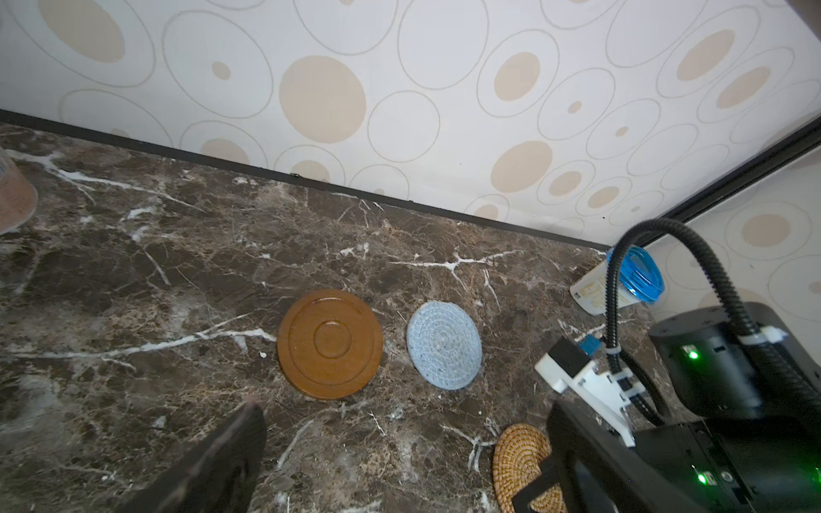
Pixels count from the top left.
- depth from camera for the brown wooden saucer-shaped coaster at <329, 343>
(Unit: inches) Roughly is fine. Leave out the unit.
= 12
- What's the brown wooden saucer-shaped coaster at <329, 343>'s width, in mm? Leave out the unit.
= 107
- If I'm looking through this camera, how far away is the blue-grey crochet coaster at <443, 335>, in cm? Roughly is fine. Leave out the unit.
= 37
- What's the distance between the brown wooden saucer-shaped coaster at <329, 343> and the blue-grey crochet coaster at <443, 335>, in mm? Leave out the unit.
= 142
